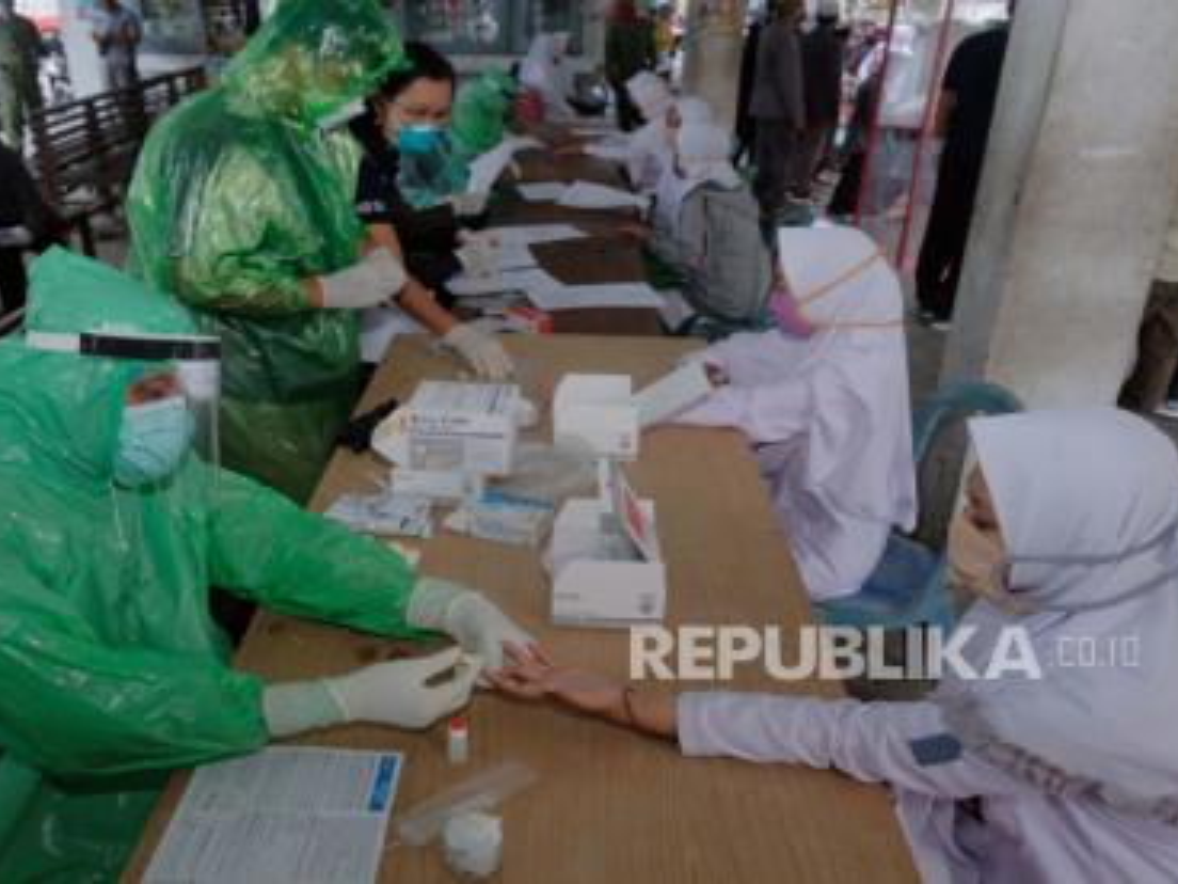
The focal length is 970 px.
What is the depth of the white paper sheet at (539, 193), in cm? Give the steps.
Opposite edges: (516, 188), (567, 188)
Real span: about 23.9 cm
Apparent span = 567 - 516 = 51 px
Depth = focal length * real span / apparent span = 970 * 23.9 / 51 = 454.6 cm
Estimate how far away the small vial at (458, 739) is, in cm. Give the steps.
Opposite edges: (457, 715), (457, 763)
Real span: about 5.5 cm
Apparent span = 763 - 715 = 48 px
Depth = focal length * real span / apparent span = 970 * 5.5 / 48 = 111.1 cm
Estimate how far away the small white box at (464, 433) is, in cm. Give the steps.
Opposite edges: (407, 429), (519, 429)
Real span: about 18.7 cm
Apparent span = 519 - 407 = 112 px
Depth = focal length * real span / apparent span = 970 * 18.7 / 112 = 162.0 cm
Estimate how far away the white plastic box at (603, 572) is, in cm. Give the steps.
Opposite edges: (598, 498), (598, 626)
Real span: about 17.4 cm
Apparent span = 626 - 498 = 128 px
Depth = focal length * real span / apparent span = 970 * 17.4 / 128 = 131.9 cm
